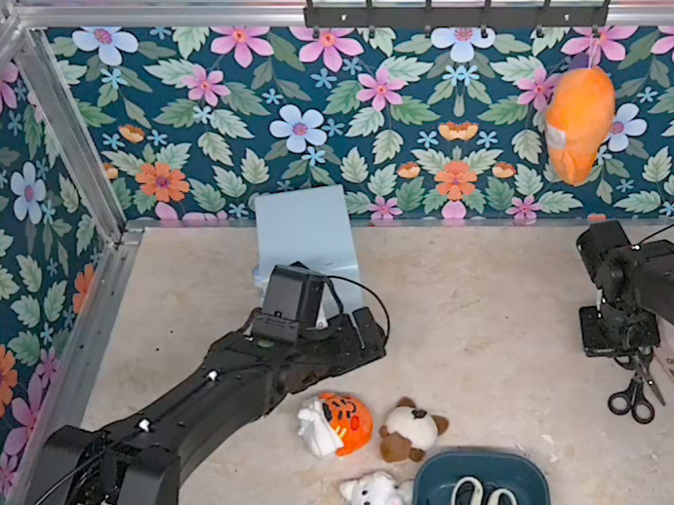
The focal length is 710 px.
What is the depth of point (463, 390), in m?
1.025
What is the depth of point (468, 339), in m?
1.079
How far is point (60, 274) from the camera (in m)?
1.129
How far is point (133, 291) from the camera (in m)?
1.148
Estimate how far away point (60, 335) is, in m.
1.122
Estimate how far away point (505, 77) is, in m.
1.053
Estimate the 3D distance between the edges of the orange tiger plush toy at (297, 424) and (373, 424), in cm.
9.9
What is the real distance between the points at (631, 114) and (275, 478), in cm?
75.4
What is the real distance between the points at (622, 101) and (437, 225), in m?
0.366
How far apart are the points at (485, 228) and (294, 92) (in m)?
0.400
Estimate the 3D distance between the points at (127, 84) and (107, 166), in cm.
17.3
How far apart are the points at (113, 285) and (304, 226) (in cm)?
39.7
